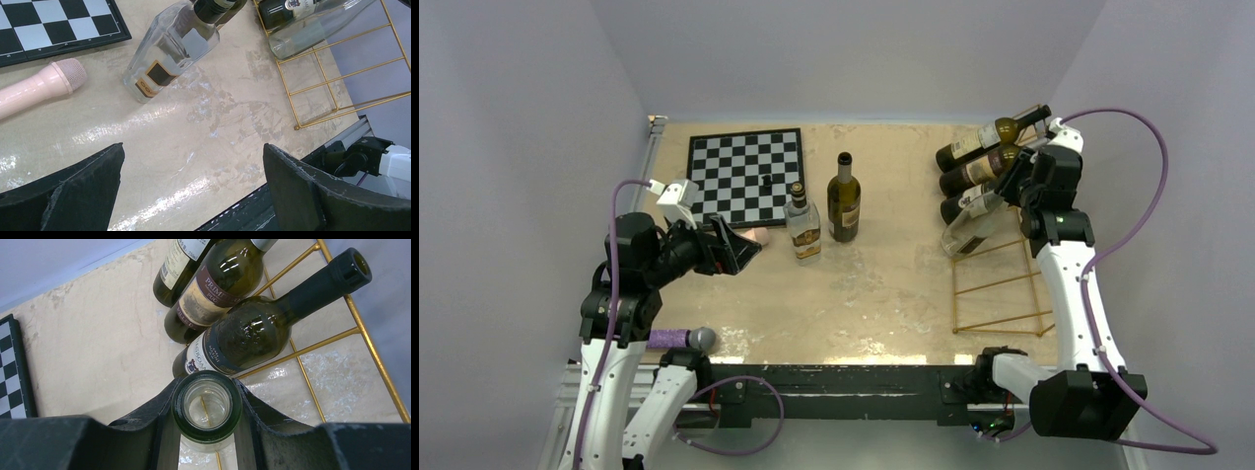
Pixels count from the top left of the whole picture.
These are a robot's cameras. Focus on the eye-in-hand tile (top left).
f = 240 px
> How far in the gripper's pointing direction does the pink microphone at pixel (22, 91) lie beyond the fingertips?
13.9 centimetres
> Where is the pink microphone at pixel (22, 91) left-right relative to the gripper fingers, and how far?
22.9 centimetres to the left
